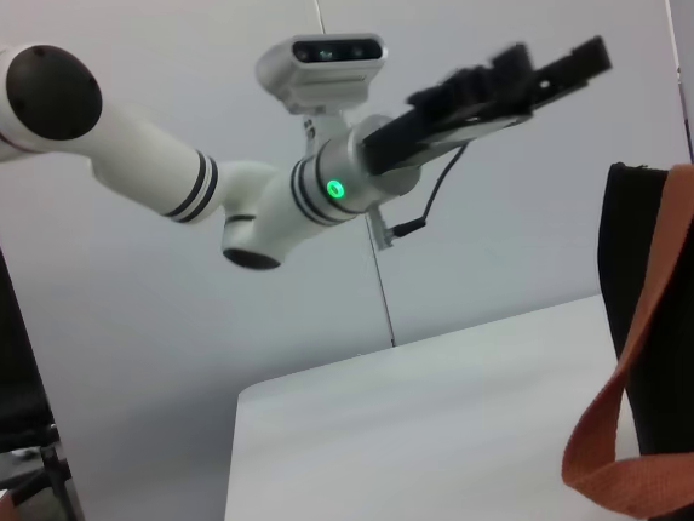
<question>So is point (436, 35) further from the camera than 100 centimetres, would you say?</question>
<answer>no</answer>
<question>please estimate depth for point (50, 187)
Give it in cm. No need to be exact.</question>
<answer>About 81 centimetres.</answer>
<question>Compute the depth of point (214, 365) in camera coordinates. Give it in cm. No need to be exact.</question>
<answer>Around 86 centimetres.</answer>
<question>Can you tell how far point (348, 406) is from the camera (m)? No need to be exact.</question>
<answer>Estimated at 0.70 metres.</answer>
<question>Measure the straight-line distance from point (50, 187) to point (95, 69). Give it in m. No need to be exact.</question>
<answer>The distance is about 0.14 metres.</answer>
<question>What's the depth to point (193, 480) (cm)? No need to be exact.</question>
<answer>It's about 87 centimetres away.</answer>
